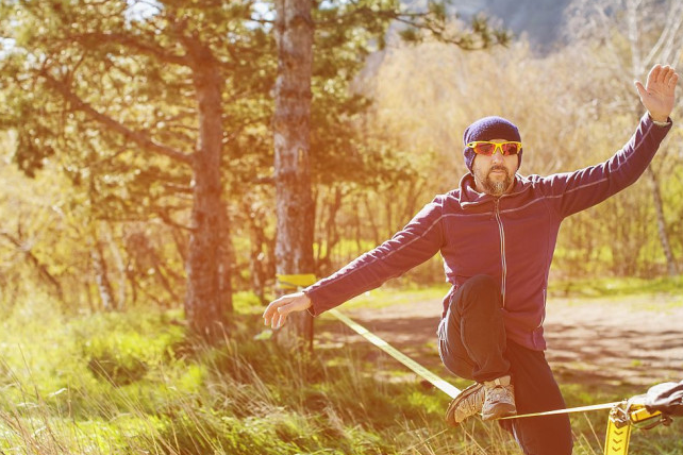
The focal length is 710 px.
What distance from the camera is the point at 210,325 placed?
10.2 m

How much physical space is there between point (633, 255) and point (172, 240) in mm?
16278

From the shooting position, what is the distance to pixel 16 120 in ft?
31.2

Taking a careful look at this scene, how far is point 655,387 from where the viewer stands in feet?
6.84

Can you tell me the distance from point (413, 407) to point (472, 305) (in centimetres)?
269

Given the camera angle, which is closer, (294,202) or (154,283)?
(294,202)

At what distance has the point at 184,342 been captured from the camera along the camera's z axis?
8.69m

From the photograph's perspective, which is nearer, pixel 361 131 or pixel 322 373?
pixel 322 373

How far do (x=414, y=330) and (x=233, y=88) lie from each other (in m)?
5.59

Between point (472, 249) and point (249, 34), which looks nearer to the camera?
point (472, 249)

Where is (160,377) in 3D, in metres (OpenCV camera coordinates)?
(-1.65, 1.37, 6.36)

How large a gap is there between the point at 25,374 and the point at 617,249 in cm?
1964

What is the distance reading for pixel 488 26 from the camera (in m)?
9.49

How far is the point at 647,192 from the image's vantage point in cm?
2121

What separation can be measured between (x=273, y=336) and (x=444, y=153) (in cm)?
1855

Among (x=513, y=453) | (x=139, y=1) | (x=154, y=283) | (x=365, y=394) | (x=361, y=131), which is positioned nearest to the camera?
(x=513, y=453)

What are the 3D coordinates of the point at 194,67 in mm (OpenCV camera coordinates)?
(-2258, -2449, 10787)

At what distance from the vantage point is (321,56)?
1163cm

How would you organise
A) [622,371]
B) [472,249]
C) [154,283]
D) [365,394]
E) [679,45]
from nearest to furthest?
[472,249], [365,394], [622,371], [679,45], [154,283]

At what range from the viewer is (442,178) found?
81.6ft

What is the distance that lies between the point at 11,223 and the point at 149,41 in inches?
787

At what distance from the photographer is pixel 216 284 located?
39.1 feet

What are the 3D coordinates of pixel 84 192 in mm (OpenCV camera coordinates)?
(-4399, -591, 11956)
